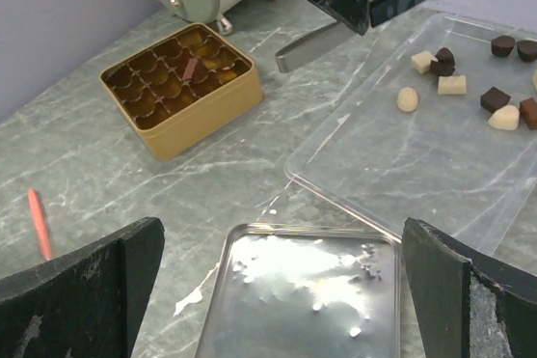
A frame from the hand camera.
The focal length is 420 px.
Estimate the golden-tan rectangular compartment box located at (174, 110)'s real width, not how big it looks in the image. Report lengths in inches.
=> 7.2 inches
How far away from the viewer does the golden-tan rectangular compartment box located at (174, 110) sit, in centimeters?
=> 56.0 centimeters
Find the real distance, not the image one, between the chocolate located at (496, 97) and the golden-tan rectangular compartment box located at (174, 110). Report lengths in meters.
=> 0.412 meters
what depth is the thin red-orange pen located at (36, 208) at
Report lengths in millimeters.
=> 542 millimeters
